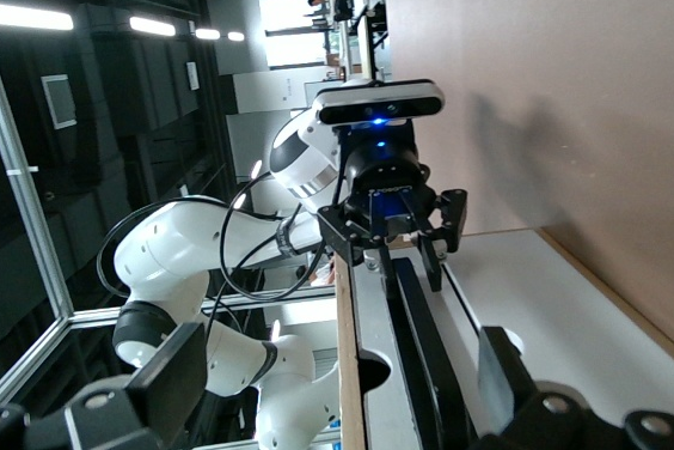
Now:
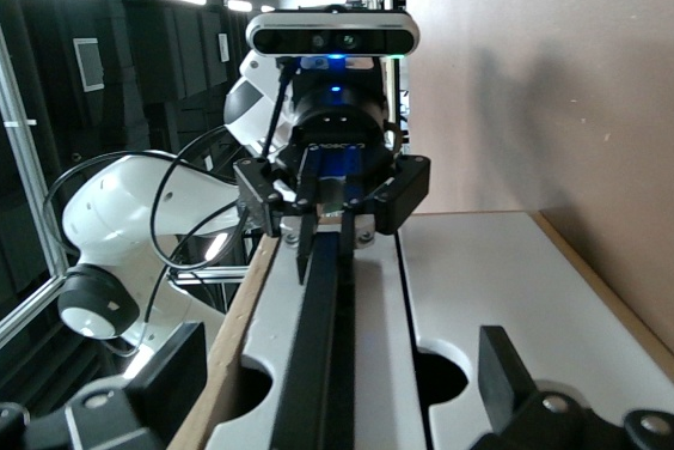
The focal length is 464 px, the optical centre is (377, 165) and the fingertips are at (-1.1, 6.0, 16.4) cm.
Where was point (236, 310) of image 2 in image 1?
[342, 320]
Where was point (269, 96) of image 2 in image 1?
[317, 148]
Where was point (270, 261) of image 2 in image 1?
[349, 283]
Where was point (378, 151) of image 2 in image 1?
[421, 189]
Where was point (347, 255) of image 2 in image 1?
[430, 272]
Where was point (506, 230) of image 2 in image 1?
[520, 245]
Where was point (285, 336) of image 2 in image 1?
[386, 335]
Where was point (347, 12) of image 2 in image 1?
[386, 85]
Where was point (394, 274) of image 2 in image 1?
[447, 285]
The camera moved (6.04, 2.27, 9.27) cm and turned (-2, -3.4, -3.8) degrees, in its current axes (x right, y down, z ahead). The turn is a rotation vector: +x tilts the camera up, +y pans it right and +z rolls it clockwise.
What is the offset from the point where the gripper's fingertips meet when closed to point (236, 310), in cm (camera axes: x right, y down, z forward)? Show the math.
Same point in image 1: (342, 320)
Lens distortion: small
Corrected for the turn = (342, 320) rotated by (2, 3.4, 3.8) degrees = (360, 300)
Shift in x = 360 − 236 = 124 px
Pixels from centre = 360 − 377 = -17 px
Depth = (focal length × move right − pixels from centre × move ahead) ÷ shift = (464 × 6.04 − (-17) × 9.27) ÷ 124 = (2802.56 − (-157.59)) ÷ 124 = 2960.15 ÷ 124 = 23.9 cm
Right of the camera = (x − centre x) × depth ÷ focal length = (236 − 377) × 23.9 ÷ 464 = -7.3 cm
Down from the camera = (y − centre y) × depth ÷ focal length = (310 − 165) × 23.9 ÷ 464 = 7.5 cm
Offset = (right, down, depth) − fingertips = (-7.3, 7.5, 23.9) − (-1.1, 6.0, 16.4) = (-6.2, 1.5, 7.5) cm
Between the fingers? no
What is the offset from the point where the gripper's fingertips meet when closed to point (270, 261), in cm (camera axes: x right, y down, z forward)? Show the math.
Same point in image 1: (349, 283)
Lens distortion: small
Corrected for the turn = (349, 283) rotated by (2, 3.4, 3.8) degrees = (370, 264)
Shift in x = 370 − 270 = 100 px
Pixels from centre = 370 − 377 = -7 px
Depth = (focal length × move right − pixels from centre × move ahead) ÷ shift = (464 × 6.04 − (-7) × 9.27) ÷ 100 = (2802.56 − (-64.89)) ÷ 100 = 2867.45 ÷ 100 = 28.7 cm
Right of the camera = (x − centre x) × depth ÷ focal length = (270 − 377) × 28.7 ÷ 464 = -6.6 cm
Down from the camera = (y − centre y) × depth ÷ focal length = (261 − 165) × 28.7 ÷ 464 = 5.9 cm
Offset = (right, down, depth) − fingertips = (-6.6, 5.9, 28.7) − (-1.1, 6.0, 16.4) = (-5.5, -0.1, 12.3) cm
Between the fingers? no
